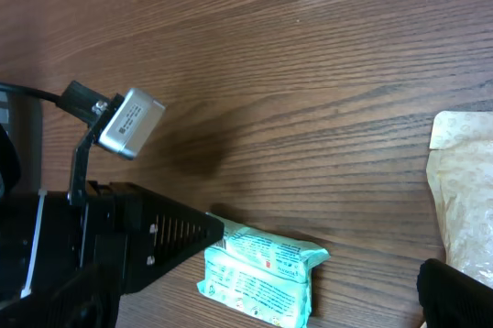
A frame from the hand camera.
the mint-green packet depth along approach from the jaw tips ... 12.0 cm.
side offset from the gripper to the mint-green packet ... Left by 1.5 cm.
